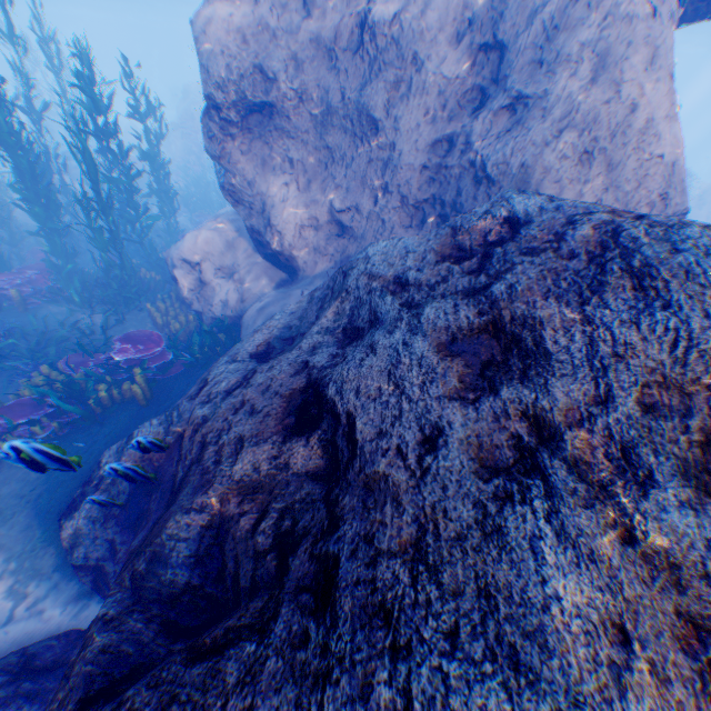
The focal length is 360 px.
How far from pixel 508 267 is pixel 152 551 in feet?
14.4

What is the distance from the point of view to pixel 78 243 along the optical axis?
12555 mm

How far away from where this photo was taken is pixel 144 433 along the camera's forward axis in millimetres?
5340

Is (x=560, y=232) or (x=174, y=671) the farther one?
(x=560, y=232)

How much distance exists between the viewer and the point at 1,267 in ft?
33.1

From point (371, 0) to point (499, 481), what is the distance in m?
8.66

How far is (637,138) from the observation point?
18.3 feet

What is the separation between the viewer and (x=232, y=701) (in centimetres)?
183

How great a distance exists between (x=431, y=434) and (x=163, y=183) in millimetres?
15529

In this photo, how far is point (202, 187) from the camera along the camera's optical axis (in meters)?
21.7

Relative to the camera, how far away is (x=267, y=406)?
4.02 meters

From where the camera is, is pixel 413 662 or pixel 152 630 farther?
pixel 152 630

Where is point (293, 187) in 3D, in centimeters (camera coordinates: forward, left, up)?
(804, 139, 381)

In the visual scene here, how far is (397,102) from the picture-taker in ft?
22.7

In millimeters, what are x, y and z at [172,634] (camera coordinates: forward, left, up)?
(2828, 1454, -2223)

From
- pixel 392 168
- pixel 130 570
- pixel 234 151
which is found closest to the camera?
pixel 130 570

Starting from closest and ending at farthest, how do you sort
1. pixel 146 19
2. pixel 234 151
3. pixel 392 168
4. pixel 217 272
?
pixel 392 168
pixel 234 151
pixel 217 272
pixel 146 19

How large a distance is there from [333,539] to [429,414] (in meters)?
1.15

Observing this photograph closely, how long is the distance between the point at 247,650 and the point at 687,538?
2552mm

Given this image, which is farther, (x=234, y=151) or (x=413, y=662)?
(x=234, y=151)

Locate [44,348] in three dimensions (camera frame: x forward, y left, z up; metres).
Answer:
(8.44, 7.37, 0.17)

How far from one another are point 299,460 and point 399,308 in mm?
1849

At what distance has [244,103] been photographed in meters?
7.44
